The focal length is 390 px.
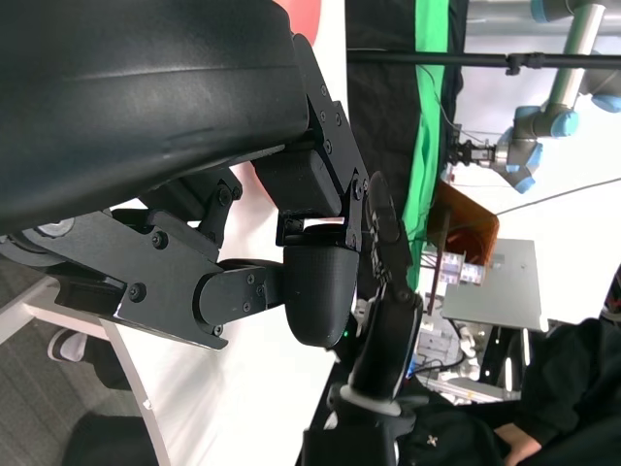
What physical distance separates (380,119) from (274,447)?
706mm

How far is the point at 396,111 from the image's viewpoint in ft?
2.883

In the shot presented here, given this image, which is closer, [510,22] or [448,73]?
[448,73]

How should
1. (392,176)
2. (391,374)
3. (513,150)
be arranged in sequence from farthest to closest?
1. (513,150)
2. (392,176)
3. (391,374)

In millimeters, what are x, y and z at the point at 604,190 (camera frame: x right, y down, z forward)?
(1361, -200, 1796)

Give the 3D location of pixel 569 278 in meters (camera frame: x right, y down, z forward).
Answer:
(1.358, 0.241, 2.043)

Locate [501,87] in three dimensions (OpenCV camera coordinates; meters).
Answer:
(0.871, -0.683, 1.792)

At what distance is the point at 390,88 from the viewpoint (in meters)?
0.858

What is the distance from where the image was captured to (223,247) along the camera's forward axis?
0.351 meters

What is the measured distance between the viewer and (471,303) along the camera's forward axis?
1.505 meters

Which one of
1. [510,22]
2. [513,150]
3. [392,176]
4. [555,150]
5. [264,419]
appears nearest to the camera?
[264,419]

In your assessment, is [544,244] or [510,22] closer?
[510,22]

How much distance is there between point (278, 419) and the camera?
56.7 centimetres

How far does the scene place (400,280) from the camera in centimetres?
28.5

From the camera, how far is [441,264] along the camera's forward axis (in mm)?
1092

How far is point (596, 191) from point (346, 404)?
203.4 cm

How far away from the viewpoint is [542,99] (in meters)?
1.759

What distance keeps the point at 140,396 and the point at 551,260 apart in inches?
87.35

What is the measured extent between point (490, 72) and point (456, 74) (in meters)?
0.782

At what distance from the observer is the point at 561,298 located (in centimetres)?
211.7

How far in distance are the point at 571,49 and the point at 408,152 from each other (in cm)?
65.5

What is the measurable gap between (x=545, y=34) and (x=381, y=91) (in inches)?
44.58

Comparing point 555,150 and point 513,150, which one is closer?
point 513,150
